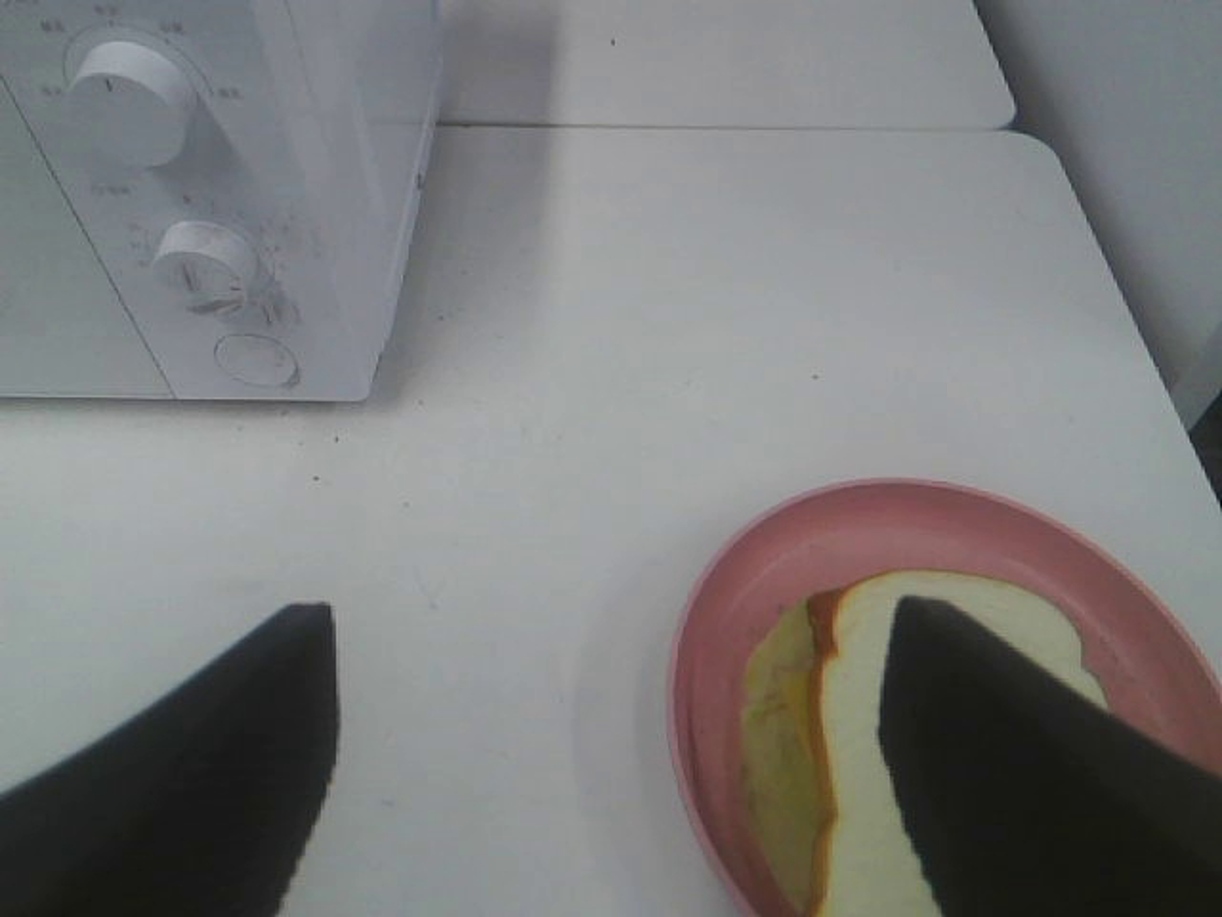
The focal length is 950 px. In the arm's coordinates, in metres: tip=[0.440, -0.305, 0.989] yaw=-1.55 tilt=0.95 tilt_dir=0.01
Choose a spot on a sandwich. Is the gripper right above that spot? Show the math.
Sandwich: at (860, 755)
Spot straight below the gripper: (583, 916)
Offset right in the picture ≈ 0.092 m
Offset up in the picture ≈ 0.042 m
Picture right, in the arm's axes = (cos(yaw), sin(yaw)) = (cos(-1.55), sin(-1.55)) = (0.021, -1.000)
Picture up, in the arm's axes = (-sin(yaw), cos(yaw)) = (1.000, 0.021)
Move = offset right · picture right + offset up · picture up = 0.092 · (0.021, -1.000) + 0.042 · (1.000, 0.021) = (0.044, -0.091) m
New position = tip + move = (0.440, -0.305) + (0.044, -0.091) = (0.484, -0.396) m
Length of the move = √(0.044² + (-0.091)²) = 0.101 m
Lined up (within 0.02 m)? 0.101 ≥ 0.02, so no
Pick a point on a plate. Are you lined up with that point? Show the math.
Plate: at (898, 516)
Spot straight below the gripper: (583, 916)
Offset right in the picture ≈ 0.137 m
Offset up in the picture ≈ 0.155 m
Picture right, in the arm's axes = (cos(yaw), sin(yaw)) = (cos(-1.55), sin(-1.55)) = (0.021, -1.000)
Picture up, in the arm's axes = (-sin(yaw), cos(yaw)) = (1.000, 0.021)
Move = offset right · picture right + offset up · picture up = 0.137 · (0.021, -1.000) + 0.155 · (1.000, 0.021) = (0.158, -0.134) m
New position = tip + move = (0.440, -0.305) + (0.158, -0.134) = (0.598, -0.439) m
Length of the move = √(0.158² + (-0.134)²) = 0.207 m
Lined up (within 0.02 m)? 0.207 ≥ 0.02, so no
